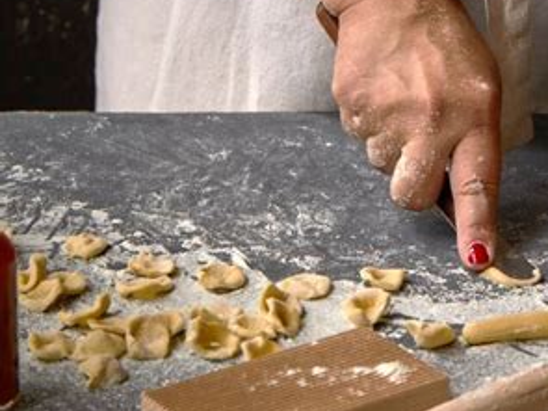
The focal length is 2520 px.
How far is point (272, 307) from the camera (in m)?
1.138
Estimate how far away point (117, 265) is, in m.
1.191
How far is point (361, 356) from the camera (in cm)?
107.7
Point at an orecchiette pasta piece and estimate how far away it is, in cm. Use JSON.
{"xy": [145, 287], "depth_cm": 115.4}
